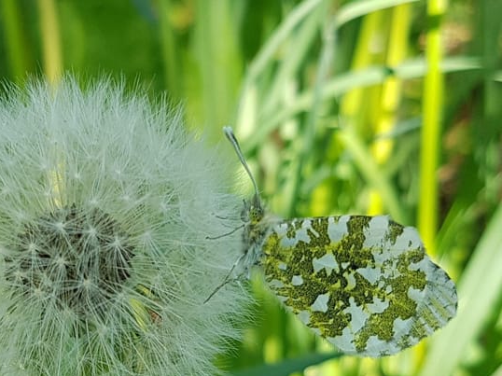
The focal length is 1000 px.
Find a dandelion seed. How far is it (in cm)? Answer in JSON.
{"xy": [62, 260], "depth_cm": 10.4}
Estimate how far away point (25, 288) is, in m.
0.10
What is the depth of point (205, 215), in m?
0.11
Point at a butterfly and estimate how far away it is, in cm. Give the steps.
Position in the image: (348, 276)
Edge pixels: (244, 222), (443, 325)
Apparent size = sqrt((443 - 244)^2 + (325 - 222)^2) = 224 px
Actual size ≈ 2.5 cm
Distance = focal length * actual size / apparent size = 1000 * 2.5 / 224 = 11.2 cm
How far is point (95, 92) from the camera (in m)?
0.11
